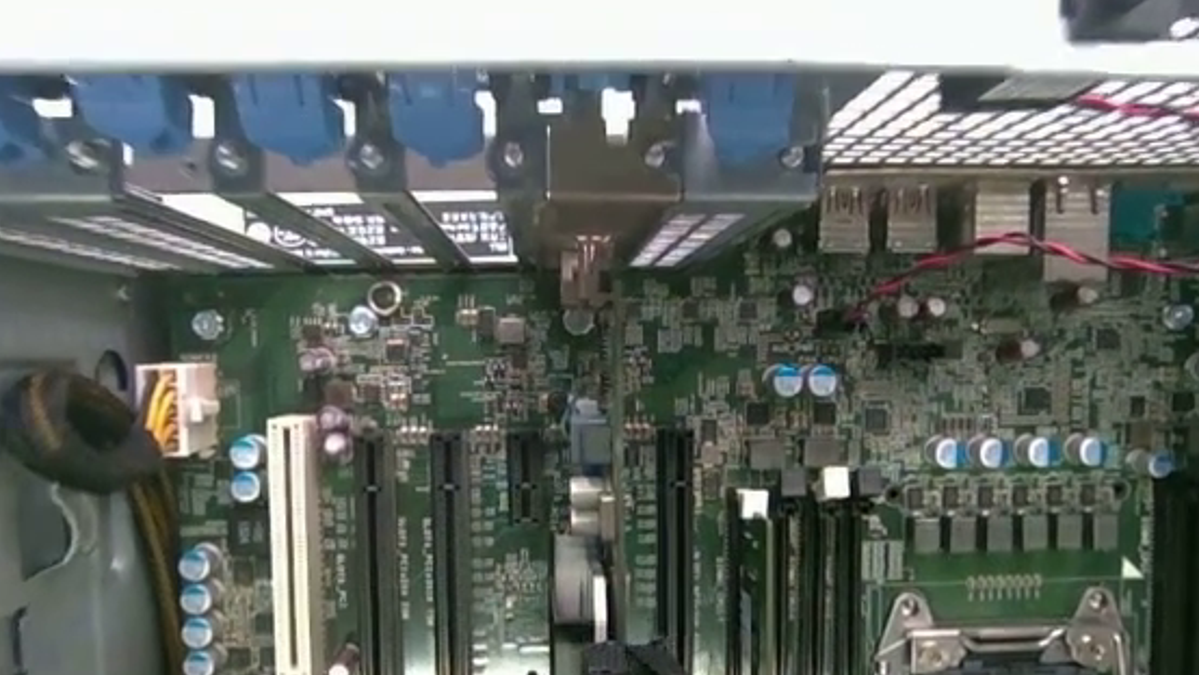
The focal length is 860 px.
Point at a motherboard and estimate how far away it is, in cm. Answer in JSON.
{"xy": [871, 507], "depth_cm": 22.9}
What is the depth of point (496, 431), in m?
0.234
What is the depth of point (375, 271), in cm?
23.0
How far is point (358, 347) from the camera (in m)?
0.232
